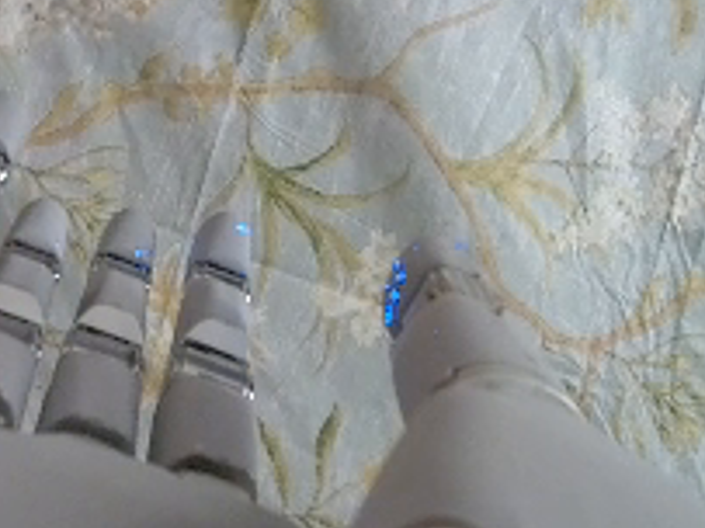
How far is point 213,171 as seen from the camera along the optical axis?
515 millimetres

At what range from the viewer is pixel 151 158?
501 millimetres

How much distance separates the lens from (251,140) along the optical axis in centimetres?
52.2

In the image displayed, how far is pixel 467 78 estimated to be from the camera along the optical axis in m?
0.558

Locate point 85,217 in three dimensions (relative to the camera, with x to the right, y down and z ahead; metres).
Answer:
(-0.178, -0.029, 0.487)

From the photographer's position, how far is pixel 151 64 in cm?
49.9

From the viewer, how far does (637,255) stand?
2.014 ft

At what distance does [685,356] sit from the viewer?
0.631 meters

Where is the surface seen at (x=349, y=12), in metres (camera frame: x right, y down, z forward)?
(-0.007, -0.156, 0.530)

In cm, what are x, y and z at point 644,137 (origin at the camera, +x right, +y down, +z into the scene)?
(19.4, -8.3, 61.4)

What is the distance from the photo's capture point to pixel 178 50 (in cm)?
50.4

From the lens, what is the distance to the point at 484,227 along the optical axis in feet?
1.855

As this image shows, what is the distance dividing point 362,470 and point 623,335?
20.5cm

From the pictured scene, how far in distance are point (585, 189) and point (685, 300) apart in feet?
0.352
